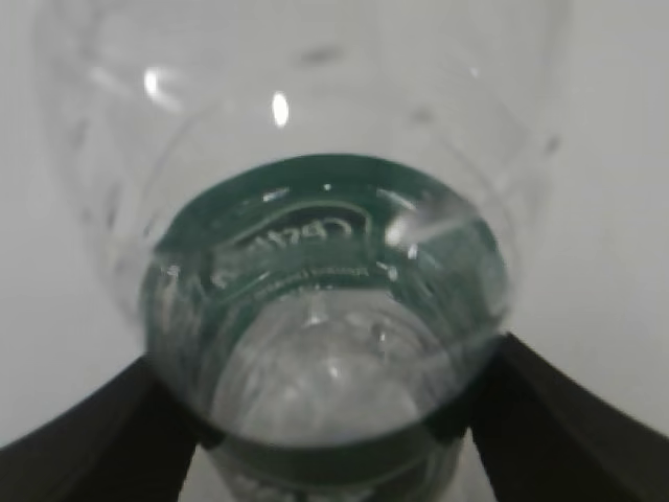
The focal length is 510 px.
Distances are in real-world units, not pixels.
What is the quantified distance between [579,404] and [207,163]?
0.692 feet

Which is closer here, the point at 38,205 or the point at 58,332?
the point at 58,332

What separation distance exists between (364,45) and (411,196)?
14.5 centimetres

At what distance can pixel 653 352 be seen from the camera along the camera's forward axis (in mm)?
168

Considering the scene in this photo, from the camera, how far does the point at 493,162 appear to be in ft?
0.818

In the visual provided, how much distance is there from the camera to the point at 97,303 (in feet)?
0.628

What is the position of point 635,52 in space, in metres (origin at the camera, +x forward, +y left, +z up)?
(0.313, -0.180, 0.109)

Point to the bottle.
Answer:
(325,261)

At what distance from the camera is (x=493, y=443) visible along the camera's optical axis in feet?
0.339

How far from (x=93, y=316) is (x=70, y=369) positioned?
0.071ft

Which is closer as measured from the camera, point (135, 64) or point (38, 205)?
point (38, 205)

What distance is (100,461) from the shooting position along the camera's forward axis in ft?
0.228

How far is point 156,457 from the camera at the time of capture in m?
0.091

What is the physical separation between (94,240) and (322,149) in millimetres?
114

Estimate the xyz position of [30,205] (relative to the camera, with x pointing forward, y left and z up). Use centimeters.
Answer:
(23.3, 13.8, 1.2)

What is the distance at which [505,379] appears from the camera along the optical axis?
3.79 inches

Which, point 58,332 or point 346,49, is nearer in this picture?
point 58,332

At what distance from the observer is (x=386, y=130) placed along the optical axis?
271mm
